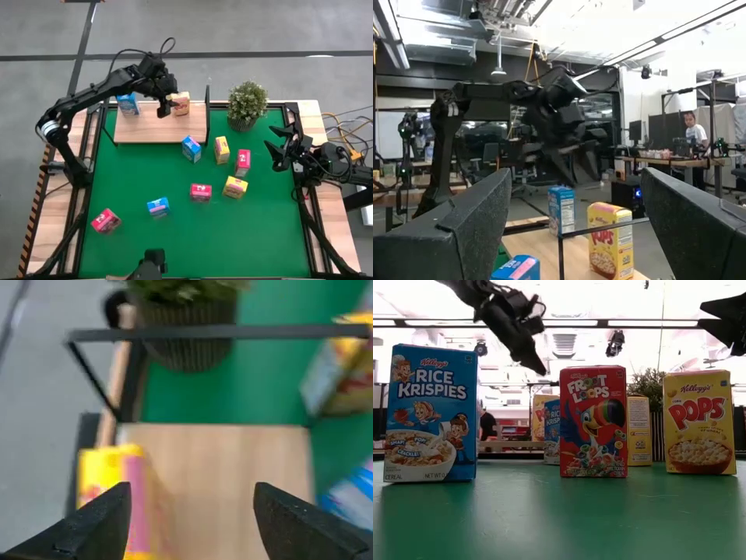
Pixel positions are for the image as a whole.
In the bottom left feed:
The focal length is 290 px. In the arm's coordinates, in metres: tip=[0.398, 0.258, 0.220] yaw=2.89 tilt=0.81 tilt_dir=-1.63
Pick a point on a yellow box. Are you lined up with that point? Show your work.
Yellow box: pixel (138, 503)
Going straight down, the gripper lands at: (215, 544)
Error right in the image ≈ -0.035 m
Error up in the image ≈ 0.009 m
Image right, in the arm's axes = (cos(yaw), sin(yaw)) = (cos(2.89), sin(2.89)) = (-0.969, 0.249)
Image up, in the arm's axes = (-sin(yaw), cos(yaw)) = (-0.249, -0.969)
Move = error right × image right + error up × image up = -0.035 × (-0.969, 0.249) + 0.009 × (-0.249, -0.969) = (0.032, -0.017) m
Goal = tip + move = (0.398, 0.258) + (0.032, -0.017) = (0.430, 0.241) m
Length of the move = √(0.032² + (-0.017)²) = 0.036 m
Lined up (within 0.02 m)? 0.036 ≥ 0.02, so no
